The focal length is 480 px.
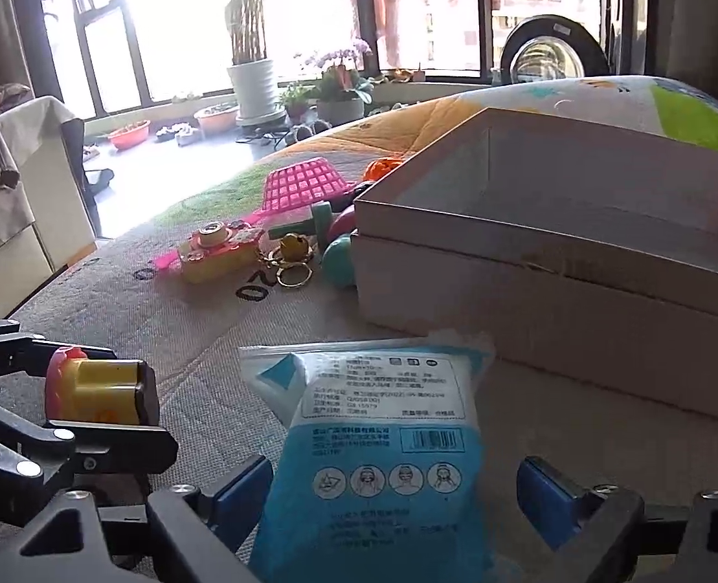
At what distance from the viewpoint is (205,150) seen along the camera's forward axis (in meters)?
2.621

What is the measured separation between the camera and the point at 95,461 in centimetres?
13.6

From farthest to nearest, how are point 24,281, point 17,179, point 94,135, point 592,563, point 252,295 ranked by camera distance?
point 94,135, point 24,281, point 17,179, point 252,295, point 592,563

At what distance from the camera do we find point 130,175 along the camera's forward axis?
2522 millimetres

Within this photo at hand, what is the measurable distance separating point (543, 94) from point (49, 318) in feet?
1.924

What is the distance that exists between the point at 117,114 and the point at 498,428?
4268 millimetres

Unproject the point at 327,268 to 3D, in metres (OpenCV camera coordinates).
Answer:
(-0.018, -0.013, 0.274)

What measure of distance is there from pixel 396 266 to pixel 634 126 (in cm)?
41.8

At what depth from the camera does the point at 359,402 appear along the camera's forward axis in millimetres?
137

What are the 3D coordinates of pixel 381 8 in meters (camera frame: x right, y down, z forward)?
(0.099, -1.716, 2.546)

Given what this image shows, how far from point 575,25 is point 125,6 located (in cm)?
321.6

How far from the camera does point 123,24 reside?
3.040 m

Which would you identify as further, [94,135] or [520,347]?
[94,135]

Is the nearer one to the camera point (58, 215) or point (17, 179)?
point (17, 179)

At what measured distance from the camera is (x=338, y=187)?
1.134ft

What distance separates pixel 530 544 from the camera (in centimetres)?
14.0

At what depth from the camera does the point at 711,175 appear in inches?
10.68

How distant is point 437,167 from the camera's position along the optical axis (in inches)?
11.44

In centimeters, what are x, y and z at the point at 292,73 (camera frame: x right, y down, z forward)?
(-42.9, -136.5, 277.2)

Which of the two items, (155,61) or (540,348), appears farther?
(155,61)

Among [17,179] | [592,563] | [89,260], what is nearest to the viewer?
[592,563]

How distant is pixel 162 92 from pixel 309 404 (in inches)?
155.59

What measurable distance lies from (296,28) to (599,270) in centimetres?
311.5
